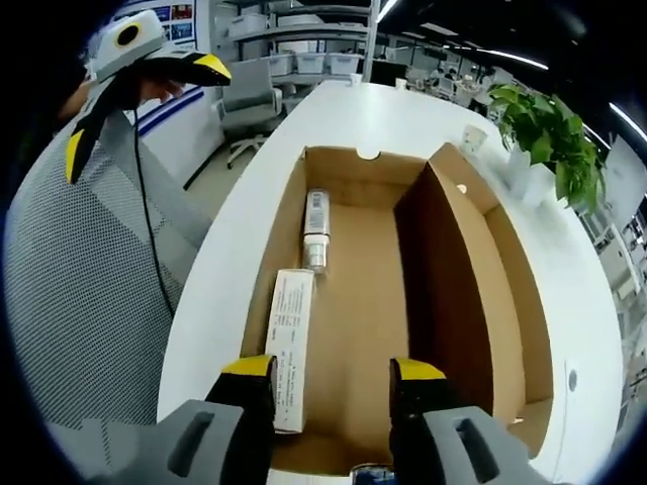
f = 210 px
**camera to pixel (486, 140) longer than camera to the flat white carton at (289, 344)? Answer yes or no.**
yes

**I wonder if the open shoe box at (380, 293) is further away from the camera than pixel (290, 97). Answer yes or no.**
no

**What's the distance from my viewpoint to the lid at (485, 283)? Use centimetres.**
around 14.4 cm

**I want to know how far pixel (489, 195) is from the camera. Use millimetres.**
around 255 mm

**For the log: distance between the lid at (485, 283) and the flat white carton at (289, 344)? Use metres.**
around 0.158 m

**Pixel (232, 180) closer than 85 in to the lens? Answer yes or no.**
yes

